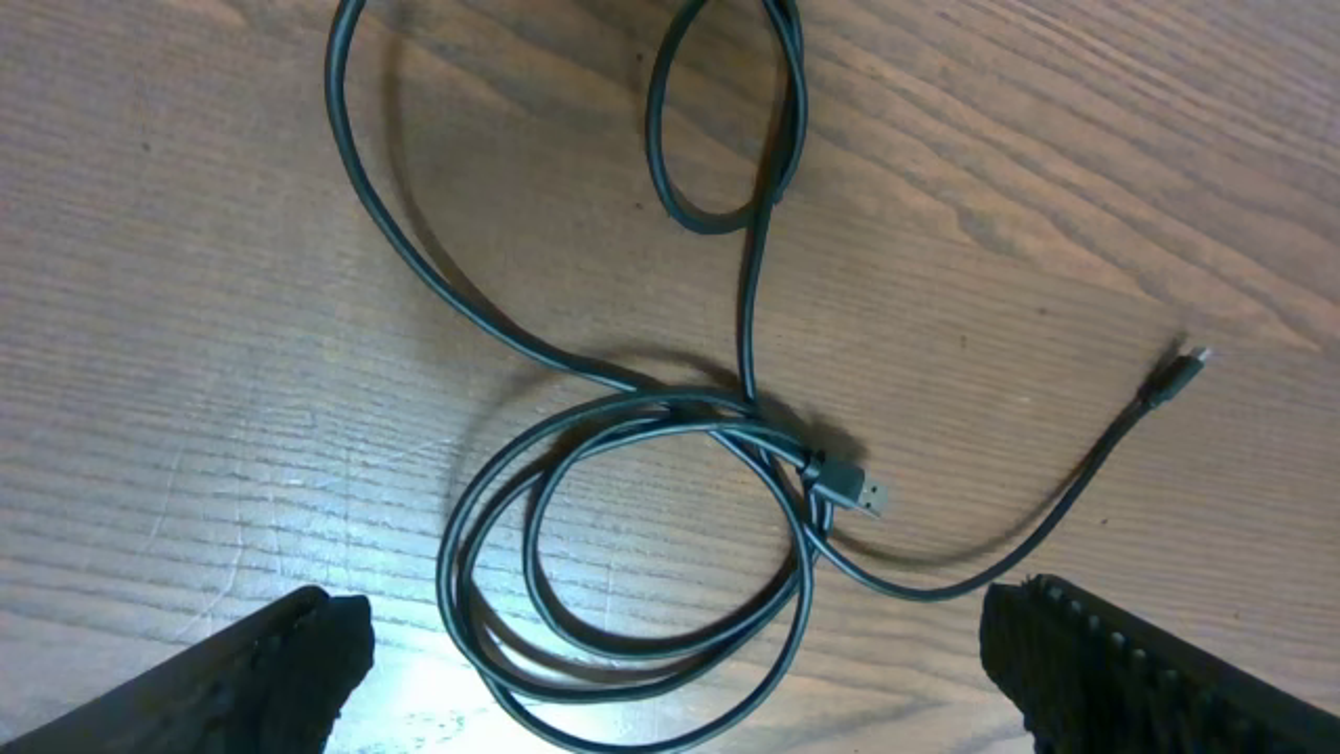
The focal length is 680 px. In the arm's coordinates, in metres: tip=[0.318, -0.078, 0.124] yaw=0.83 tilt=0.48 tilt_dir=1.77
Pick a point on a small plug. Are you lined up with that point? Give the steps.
Small plug: at (1175, 375)
Where the gripper would land: (552, 450)
Error right in the picture ≈ 0.261 m
Error up in the picture ≈ 0.022 m
Picture right, in the arm's axes = (cos(yaw), sin(yaw)) = (cos(0.83), sin(0.83)) = (0.675, 0.738)
Picture up, in the arm's axes = (-sin(yaw), cos(yaw)) = (-0.738, 0.675)
Move = error right * picture right + error up * picture up = 0.261 * (0.675, 0.738) + 0.022 * (-0.738, 0.675) = (0.160, 0.207) m
Goal = tip + move = (0.318, -0.078) + (0.160, 0.207) = (0.478, 0.129) m
Distance to move = sqrt(0.160^2 + 0.207^2) = 0.262 m
Lined up (within 0.02 m)? 0.262 >= 0.02, so no
